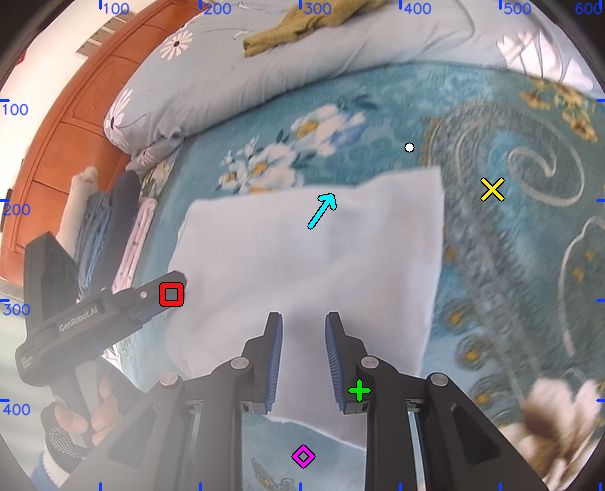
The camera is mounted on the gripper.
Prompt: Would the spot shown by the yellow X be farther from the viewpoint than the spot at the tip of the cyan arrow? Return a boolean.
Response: False

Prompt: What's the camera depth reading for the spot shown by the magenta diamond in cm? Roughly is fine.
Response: 14 centimetres.

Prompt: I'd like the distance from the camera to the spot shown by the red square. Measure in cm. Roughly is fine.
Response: 21 centimetres.

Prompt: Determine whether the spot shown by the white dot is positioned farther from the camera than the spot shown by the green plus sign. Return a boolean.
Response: True

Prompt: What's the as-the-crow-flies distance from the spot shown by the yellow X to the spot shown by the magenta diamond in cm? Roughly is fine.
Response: 25 centimetres.

